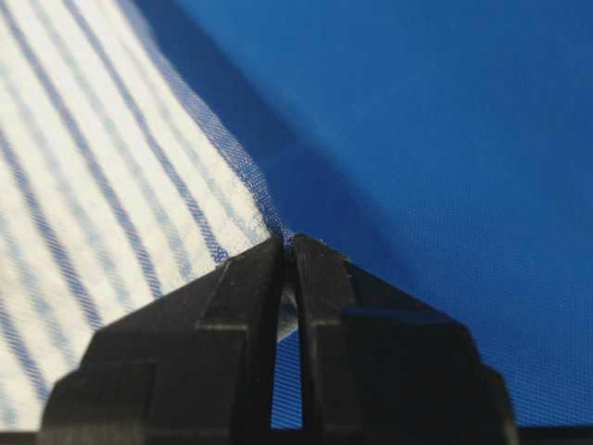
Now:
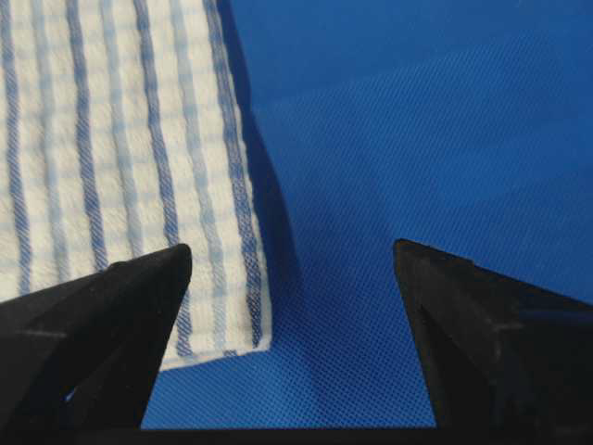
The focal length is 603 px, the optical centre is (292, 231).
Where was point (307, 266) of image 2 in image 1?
out of view
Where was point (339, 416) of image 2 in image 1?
out of view
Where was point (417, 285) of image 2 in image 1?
on the gripper
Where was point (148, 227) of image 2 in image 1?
out of view
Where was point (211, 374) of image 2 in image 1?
out of view
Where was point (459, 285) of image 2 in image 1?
on the gripper
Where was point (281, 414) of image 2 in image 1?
out of view
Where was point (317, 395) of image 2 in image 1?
out of view
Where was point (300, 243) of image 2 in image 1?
out of view
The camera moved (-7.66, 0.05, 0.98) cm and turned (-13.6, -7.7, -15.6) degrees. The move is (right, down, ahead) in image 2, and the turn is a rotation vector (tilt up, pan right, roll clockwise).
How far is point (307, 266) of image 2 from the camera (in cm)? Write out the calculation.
Same point in image 1: out of view, so can't triangulate
Estimated depth: about 20.4 cm
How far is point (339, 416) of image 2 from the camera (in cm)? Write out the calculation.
Same point in image 1: out of view, so can't triangulate
Estimated depth: about 19.5 cm
